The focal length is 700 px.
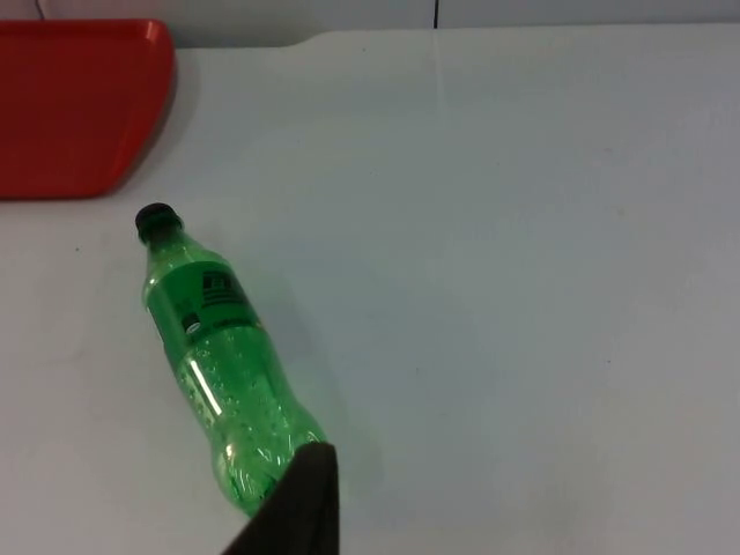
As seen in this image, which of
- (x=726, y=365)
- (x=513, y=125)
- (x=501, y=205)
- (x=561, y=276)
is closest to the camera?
(x=726, y=365)

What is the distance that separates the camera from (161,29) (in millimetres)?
696

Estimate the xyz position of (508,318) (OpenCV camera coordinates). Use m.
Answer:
(0.096, 0.014, 0.486)

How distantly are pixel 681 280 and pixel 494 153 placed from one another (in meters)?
0.184

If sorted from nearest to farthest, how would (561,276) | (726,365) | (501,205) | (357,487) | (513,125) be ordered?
(357,487), (726,365), (561,276), (501,205), (513,125)

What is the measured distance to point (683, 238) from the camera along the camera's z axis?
1.741 ft

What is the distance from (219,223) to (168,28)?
0.285m

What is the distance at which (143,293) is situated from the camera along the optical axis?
1.504 feet

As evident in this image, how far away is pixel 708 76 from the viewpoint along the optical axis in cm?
66.1

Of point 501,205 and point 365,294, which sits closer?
point 365,294

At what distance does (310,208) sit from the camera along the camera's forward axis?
55.8 centimetres

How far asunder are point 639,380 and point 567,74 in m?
0.339

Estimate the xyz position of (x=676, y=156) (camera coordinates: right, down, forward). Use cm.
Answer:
(25.5, -11.7, 58.9)

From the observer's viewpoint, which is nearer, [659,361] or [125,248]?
[659,361]

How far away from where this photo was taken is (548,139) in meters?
0.607

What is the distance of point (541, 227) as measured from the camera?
541 millimetres

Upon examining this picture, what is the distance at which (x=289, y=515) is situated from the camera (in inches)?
3.51

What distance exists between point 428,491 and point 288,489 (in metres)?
0.326

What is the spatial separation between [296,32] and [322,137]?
0.570 feet

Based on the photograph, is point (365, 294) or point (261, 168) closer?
point (365, 294)

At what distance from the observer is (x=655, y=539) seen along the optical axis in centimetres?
38.9

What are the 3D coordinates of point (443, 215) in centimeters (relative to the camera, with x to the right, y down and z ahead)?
(5.8, -6.4, 55.0)

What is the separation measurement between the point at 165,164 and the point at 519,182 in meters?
0.294
